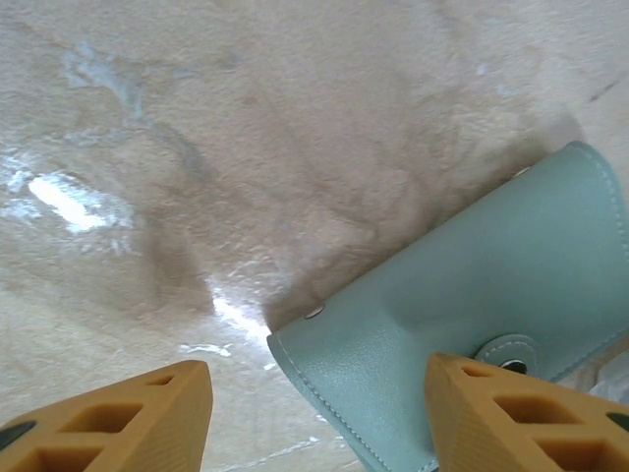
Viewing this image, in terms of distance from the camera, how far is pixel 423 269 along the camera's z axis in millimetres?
103

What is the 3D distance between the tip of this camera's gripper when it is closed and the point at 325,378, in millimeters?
12

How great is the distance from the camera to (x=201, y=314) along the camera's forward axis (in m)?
0.110

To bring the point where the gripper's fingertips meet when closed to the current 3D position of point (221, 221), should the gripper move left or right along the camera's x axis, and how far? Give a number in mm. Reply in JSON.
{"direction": "left", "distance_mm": 26}

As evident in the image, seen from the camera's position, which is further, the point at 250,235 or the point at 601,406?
the point at 250,235

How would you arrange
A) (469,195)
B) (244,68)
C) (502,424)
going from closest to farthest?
1. (502,424)
2. (244,68)
3. (469,195)

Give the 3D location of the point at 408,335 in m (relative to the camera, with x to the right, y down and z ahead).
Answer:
(0.026, 0.027, 0.105)

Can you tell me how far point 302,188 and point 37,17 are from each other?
0.221 ft

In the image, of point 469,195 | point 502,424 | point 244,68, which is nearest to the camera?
point 502,424

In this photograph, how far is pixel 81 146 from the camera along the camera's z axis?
8.8cm

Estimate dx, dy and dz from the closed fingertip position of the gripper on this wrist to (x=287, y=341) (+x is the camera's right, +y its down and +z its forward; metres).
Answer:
(-0.008, -0.005, 0.013)

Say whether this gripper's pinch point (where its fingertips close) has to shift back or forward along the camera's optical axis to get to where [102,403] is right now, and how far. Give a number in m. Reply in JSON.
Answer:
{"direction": "back", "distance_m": 0.021}

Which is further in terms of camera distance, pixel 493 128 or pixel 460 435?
pixel 493 128

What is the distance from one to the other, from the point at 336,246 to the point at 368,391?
0.041m

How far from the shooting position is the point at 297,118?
0.097 metres

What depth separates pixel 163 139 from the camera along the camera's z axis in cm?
9.2

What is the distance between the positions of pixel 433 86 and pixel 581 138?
0.178 feet

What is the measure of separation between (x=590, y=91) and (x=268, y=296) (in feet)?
0.369

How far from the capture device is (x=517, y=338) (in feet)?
0.357

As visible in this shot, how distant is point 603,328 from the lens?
11.9cm

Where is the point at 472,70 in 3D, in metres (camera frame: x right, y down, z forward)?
(0.043, -0.044, 0.103)

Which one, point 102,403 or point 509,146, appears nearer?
point 102,403

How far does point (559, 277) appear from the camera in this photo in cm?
10.9

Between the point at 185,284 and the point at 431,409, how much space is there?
70 mm

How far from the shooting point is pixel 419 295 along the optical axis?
4.05 inches

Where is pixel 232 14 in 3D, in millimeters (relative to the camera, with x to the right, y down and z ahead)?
(-18, -50, 86)
